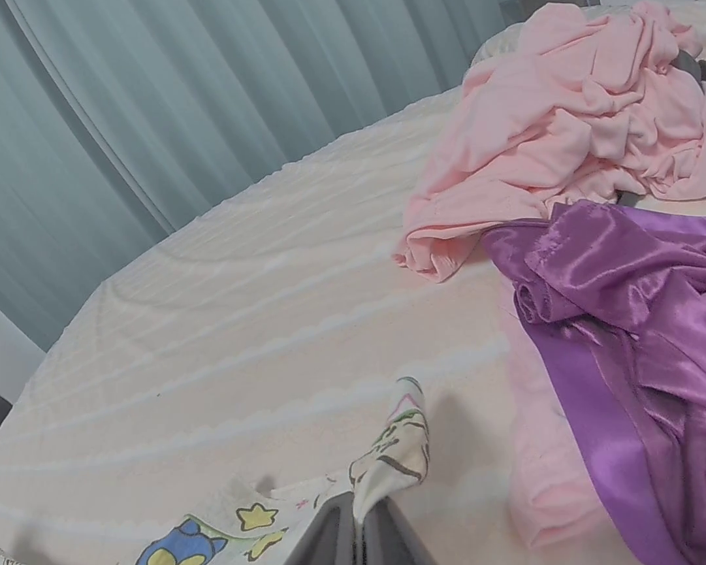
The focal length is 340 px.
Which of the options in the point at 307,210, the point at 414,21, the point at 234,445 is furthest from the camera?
the point at 414,21

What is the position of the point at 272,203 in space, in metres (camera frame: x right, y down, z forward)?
(-0.164, -0.162, 0.677)

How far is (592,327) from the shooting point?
0.149 meters

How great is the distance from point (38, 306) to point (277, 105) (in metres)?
1.834

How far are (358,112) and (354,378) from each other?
3.806ft

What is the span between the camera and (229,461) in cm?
20.5

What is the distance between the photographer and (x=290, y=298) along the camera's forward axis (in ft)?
1.103

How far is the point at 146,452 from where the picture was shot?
9.88 inches

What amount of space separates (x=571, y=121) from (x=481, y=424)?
197 millimetres

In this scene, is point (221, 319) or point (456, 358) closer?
point (456, 358)

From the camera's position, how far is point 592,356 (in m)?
0.134

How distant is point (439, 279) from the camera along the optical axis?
0.252m

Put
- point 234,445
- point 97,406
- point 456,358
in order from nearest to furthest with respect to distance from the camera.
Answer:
point 456,358 → point 234,445 → point 97,406

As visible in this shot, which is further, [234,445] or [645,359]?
[234,445]

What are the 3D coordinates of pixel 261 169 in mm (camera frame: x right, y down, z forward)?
(-348, -438, 1259)

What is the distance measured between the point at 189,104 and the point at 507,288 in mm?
1328

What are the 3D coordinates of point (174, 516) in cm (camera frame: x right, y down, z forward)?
(-12.5, 16.0, 18.4)

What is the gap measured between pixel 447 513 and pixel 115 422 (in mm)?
373

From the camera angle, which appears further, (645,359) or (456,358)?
(456,358)

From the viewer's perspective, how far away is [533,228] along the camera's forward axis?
7.28 inches

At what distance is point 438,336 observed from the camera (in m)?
0.211

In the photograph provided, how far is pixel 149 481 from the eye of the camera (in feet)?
0.723

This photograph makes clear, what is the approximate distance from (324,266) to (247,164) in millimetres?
1062
